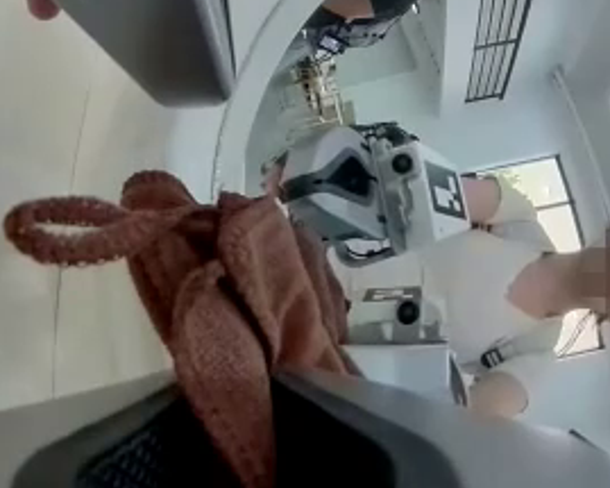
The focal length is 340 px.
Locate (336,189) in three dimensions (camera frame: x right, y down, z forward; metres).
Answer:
(0.022, -0.036, 0.230)

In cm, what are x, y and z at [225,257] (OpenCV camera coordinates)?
(-2.3, 0.4, 9.7)

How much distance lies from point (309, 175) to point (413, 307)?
129 mm

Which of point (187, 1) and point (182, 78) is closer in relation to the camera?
point (187, 1)

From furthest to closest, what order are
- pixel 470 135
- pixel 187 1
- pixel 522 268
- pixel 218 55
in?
pixel 470 135, pixel 522 268, pixel 218 55, pixel 187 1

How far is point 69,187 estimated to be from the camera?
0.547 ft

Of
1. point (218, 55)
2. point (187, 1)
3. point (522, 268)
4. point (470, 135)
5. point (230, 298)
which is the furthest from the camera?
point (470, 135)

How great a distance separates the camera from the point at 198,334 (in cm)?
8.5

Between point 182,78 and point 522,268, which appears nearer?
point 182,78

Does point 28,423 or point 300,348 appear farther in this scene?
point 300,348

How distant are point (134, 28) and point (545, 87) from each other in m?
7.370

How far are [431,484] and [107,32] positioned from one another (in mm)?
106

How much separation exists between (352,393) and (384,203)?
8.42 inches

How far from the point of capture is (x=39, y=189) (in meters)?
0.158

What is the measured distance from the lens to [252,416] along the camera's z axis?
0.085 metres

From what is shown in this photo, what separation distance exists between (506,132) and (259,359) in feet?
22.689

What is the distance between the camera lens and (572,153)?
5255 millimetres

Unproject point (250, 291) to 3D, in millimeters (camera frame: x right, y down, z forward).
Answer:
(-15, 14, 97)

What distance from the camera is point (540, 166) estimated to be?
216.91 inches

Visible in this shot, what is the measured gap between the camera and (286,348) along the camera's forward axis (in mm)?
112

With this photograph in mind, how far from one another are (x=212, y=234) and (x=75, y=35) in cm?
20.7

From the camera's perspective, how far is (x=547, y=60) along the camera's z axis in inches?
186.99

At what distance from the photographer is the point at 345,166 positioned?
25.1 cm
